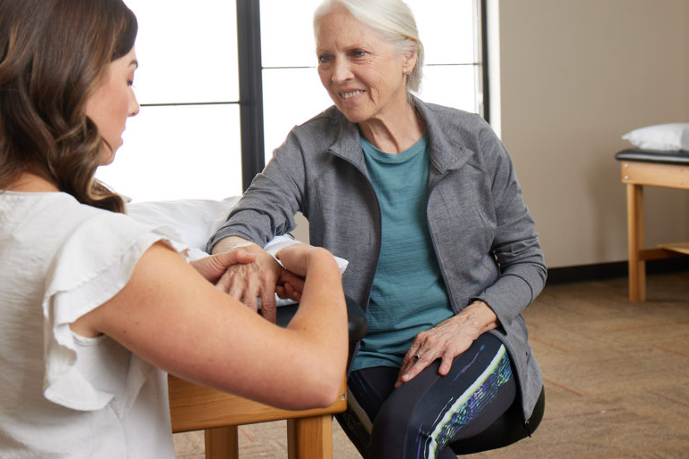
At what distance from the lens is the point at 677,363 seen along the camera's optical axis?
3.27 m

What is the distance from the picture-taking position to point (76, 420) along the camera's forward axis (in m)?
0.85

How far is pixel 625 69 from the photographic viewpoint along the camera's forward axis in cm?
462

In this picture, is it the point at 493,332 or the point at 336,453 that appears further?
the point at 336,453

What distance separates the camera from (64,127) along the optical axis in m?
0.85

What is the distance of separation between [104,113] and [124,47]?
64mm

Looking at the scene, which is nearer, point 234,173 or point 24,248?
point 24,248

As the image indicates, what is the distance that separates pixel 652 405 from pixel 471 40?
219 cm

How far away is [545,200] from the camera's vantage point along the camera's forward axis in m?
4.56

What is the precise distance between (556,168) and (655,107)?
0.61 m

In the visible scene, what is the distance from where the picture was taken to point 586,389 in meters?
3.01

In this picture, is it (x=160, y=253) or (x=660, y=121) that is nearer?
(x=160, y=253)

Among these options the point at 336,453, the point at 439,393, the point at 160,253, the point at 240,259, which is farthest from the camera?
the point at 336,453

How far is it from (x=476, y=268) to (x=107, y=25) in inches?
36.0

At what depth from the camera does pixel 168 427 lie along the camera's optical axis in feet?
3.18

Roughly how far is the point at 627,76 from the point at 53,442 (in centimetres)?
421

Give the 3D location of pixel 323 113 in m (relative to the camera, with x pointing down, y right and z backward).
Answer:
(-0.21, -0.04, -1.78)

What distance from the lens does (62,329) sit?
2.55 feet

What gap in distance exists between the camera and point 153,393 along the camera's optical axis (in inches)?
36.8

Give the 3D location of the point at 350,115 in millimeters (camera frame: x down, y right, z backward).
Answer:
(-196, 11, -1664)

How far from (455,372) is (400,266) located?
23 centimetres

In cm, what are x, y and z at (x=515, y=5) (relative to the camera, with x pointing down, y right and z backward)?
(-102, 78, -438)

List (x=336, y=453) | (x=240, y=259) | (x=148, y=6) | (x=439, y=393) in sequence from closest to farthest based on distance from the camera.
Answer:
(x=240, y=259), (x=439, y=393), (x=336, y=453), (x=148, y=6)
